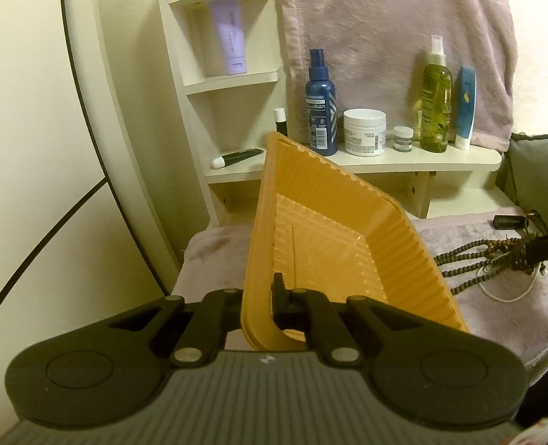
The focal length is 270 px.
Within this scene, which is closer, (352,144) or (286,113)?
(352,144)

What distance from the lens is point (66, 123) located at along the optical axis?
12.22 inches

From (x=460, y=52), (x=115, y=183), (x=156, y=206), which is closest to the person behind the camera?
(x=460, y=52)

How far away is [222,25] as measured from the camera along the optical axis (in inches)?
10.50

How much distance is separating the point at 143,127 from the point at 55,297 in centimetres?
32.5

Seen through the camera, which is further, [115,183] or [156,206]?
[156,206]

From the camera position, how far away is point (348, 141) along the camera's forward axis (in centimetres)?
35.8

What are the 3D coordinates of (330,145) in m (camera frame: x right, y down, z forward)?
(0.080, -0.109, 0.358)

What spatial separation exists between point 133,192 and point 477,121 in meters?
0.649

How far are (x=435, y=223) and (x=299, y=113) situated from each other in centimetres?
27.2

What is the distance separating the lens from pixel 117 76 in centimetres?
35.4

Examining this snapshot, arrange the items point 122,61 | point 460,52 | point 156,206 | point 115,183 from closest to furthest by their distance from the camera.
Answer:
point 460,52
point 122,61
point 115,183
point 156,206

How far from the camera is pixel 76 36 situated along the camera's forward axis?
26.8cm

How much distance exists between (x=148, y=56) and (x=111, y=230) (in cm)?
32.3

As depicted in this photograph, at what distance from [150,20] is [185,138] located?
223mm

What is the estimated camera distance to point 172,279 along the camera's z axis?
0.599 metres

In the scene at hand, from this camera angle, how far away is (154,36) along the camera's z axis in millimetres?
320

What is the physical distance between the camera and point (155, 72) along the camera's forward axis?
35.8cm

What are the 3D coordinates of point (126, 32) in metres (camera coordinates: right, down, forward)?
(-0.245, -0.316, 0.308)

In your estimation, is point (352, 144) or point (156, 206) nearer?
point (352, 144)

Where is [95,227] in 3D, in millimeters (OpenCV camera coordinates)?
(-314, 12, 395)

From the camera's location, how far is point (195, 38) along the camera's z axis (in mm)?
310

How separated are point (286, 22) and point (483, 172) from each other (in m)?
0.465
